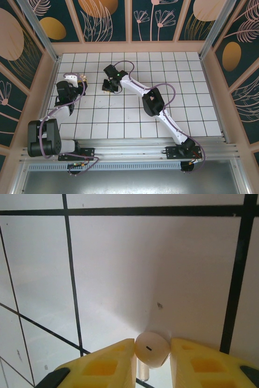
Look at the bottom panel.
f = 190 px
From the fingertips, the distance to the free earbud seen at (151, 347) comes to 0.3 cm.
